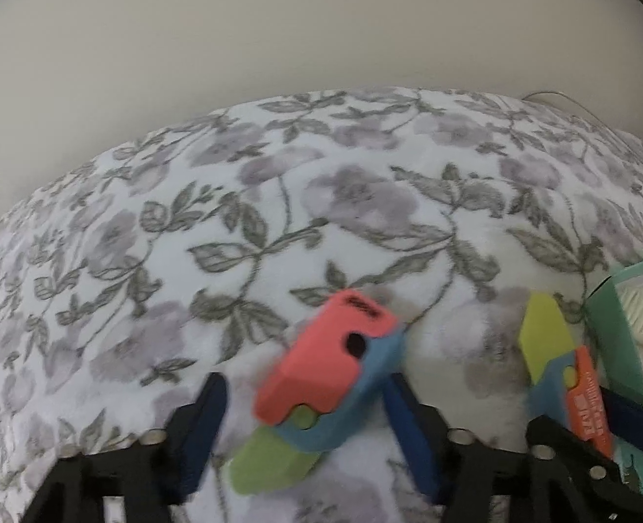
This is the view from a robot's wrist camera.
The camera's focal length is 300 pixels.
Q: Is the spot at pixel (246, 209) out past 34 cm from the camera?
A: no
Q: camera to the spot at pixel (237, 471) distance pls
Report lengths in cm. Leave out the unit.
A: 10.2
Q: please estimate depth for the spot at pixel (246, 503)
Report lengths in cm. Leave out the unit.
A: 10.1
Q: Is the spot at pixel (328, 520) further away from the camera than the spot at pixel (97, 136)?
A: no
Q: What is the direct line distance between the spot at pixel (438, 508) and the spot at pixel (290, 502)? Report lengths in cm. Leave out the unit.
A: 6.8
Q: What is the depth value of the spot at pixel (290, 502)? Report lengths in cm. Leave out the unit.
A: 10.1
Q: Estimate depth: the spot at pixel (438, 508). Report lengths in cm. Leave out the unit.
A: 9.2
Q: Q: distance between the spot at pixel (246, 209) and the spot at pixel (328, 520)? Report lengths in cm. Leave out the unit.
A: 19.2
